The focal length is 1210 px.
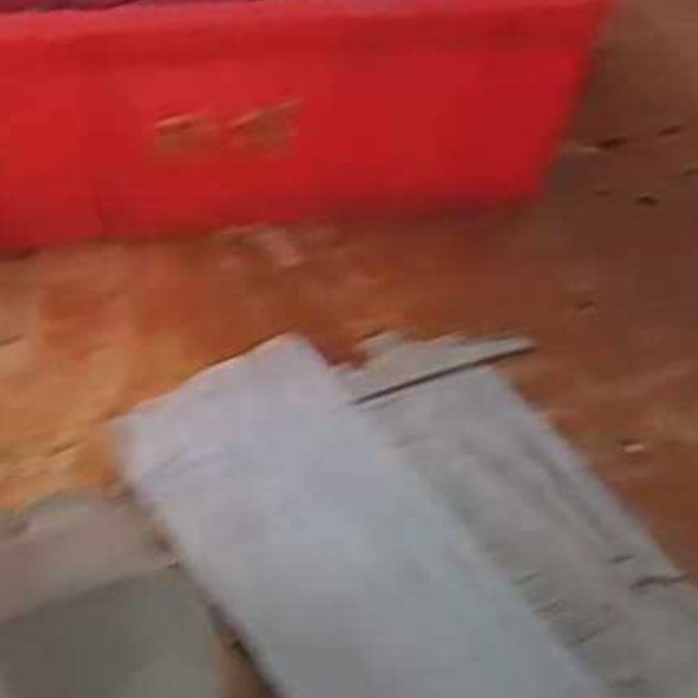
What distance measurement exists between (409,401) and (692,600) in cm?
16.7

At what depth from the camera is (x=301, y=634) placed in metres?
0.534

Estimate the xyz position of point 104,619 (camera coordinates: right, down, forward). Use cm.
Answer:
(-8.5, 9.4, 40.9)

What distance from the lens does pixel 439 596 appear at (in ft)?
1.828

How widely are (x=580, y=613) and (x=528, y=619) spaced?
0.090 ft

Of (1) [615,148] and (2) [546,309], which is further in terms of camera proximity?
(1) [615,148]

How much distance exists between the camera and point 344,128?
64.5 cm

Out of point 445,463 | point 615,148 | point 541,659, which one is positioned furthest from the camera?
point 615,148

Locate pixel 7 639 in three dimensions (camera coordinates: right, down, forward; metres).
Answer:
(-0.115, 0.098, 0.396)

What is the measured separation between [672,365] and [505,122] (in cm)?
15.8

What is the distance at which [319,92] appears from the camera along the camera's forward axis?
2.059 feet

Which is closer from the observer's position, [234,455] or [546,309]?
[234,455]

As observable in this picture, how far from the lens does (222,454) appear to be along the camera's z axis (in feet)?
1.915

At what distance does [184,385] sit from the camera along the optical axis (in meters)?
0.622

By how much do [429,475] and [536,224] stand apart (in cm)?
16.0

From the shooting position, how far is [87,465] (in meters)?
0.575

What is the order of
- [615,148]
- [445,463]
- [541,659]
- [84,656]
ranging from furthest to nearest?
[615,148] > [445,463] > [541,659] > [84,656]

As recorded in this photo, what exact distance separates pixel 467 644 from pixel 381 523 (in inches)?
2.74

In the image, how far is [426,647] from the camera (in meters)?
0.540

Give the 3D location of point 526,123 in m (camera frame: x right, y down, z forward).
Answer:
(0.094, -0.120, 0.667)

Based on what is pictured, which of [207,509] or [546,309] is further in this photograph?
[546,309]

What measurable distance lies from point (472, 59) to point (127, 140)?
180 mm

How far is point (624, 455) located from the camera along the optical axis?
0.626 m
